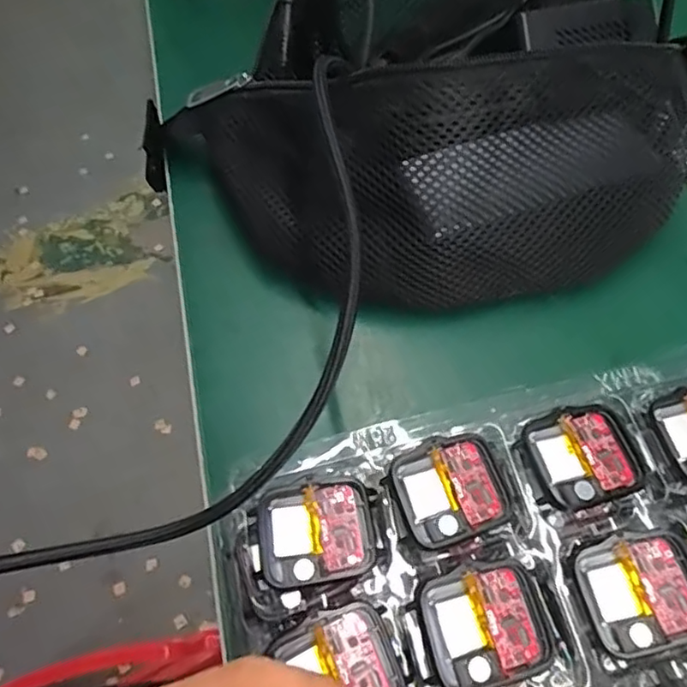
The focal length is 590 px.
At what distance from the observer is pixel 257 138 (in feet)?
1.017

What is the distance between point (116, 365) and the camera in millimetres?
1036

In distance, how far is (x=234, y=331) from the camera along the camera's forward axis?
31.1 cm

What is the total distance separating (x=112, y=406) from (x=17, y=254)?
0.355 meters

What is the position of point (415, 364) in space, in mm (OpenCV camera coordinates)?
(37, 10, 299)

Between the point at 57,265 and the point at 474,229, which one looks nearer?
the point at 474,229

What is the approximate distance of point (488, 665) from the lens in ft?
0.683

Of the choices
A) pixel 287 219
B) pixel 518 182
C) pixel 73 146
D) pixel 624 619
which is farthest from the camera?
pixel 73 146

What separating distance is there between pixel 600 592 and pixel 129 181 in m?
1.179

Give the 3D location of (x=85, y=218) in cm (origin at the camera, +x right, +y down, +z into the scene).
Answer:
(-49.3, -24.1, 113.7)

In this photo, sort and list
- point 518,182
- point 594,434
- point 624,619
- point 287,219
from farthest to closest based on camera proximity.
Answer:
point 287,219, point 518,182, point 594,434, point 624,619

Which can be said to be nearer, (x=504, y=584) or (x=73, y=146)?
(x=504, y=584)

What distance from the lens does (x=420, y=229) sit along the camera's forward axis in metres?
0.267

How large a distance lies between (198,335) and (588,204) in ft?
0.675

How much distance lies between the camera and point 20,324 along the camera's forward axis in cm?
107.4

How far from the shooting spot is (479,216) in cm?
26.7

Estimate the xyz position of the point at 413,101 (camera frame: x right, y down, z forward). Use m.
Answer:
(0.030, -0.104, 0.247)

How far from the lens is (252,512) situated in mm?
239

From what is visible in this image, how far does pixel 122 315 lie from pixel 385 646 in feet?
3.105

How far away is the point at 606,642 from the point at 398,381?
0.449 ft

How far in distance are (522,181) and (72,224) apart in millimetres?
1061

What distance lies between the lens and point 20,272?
43.24 inches

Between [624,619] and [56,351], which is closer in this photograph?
[624,619]
